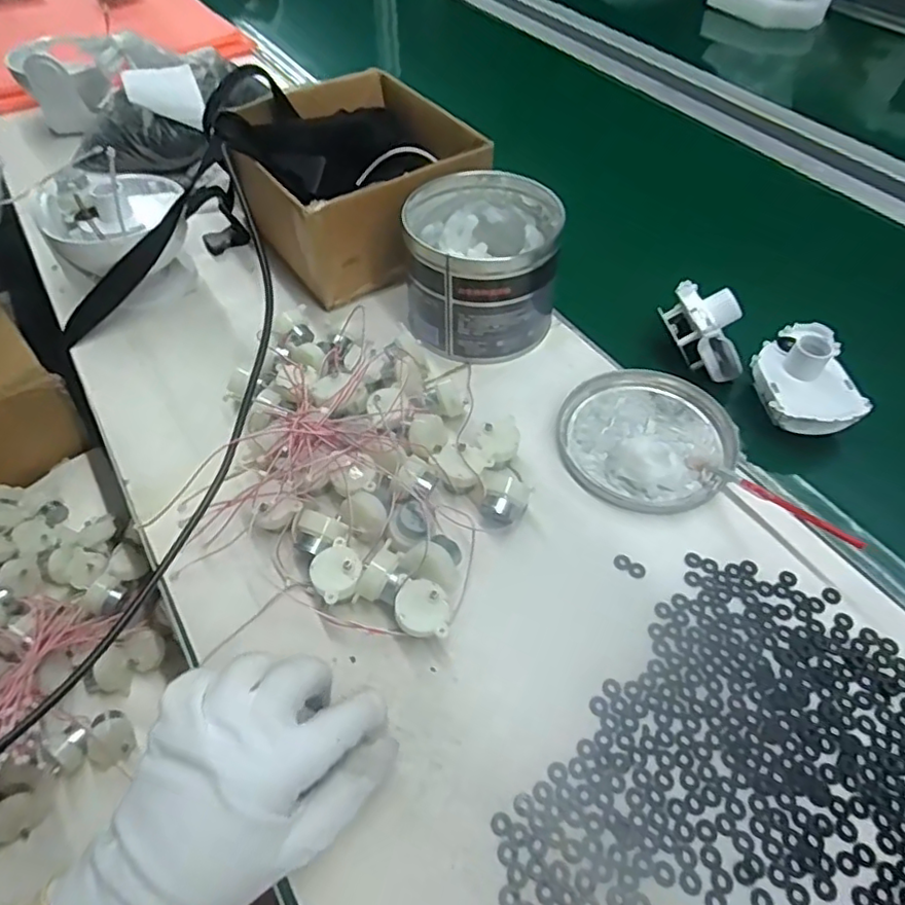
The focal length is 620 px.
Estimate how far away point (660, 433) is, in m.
0.459
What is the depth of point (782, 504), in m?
0.405
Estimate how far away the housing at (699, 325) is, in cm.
50.6
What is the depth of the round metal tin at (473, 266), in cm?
52.4
